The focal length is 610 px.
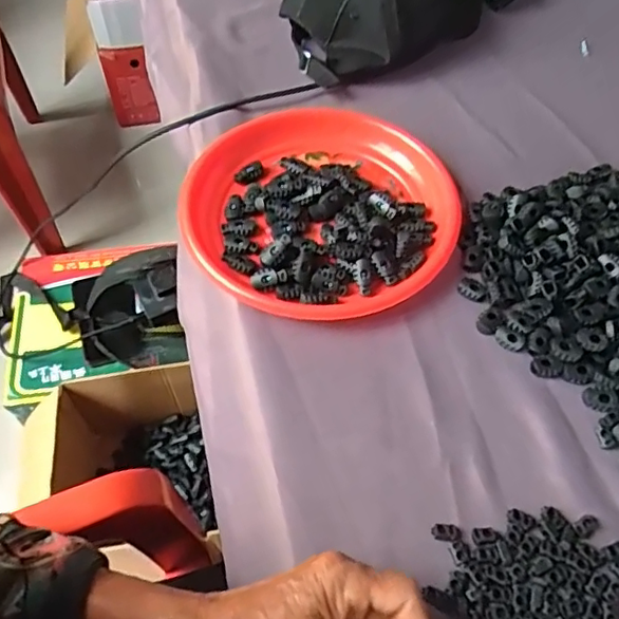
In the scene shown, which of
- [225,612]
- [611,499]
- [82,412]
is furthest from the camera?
[82,412]

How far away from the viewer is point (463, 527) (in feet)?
1.268

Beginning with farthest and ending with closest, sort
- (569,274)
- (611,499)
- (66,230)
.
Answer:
(66,230), (569,274), (611,499)

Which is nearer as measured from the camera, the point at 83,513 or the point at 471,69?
the point at 83,513

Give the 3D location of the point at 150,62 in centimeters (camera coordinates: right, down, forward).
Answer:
(-20.3, -31.6, 78.3)

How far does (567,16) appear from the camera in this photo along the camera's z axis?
0.681 metres

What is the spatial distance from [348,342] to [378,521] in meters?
0.127

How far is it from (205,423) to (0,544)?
179 mm

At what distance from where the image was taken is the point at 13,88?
1.422 metres

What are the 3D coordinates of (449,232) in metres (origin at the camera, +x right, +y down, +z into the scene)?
(0.113, -0.062, 0.493)

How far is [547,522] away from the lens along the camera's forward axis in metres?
0.386

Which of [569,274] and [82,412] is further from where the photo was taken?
[82,412]

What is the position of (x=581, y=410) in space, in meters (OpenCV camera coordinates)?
(0.192, 0.071, 0.431)

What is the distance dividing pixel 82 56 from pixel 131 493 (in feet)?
3.804

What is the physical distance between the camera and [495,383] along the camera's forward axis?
0.442 metres

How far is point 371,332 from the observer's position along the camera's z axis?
0.458 meters

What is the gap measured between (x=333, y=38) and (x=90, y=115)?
3.374ft

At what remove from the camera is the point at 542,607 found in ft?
1.180

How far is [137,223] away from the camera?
1.265 m

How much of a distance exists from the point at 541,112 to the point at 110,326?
2.145ft

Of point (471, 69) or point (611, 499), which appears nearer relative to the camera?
point (611, 499)

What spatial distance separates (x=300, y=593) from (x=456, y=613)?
113 mm

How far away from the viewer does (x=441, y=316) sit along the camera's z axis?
0.471 m
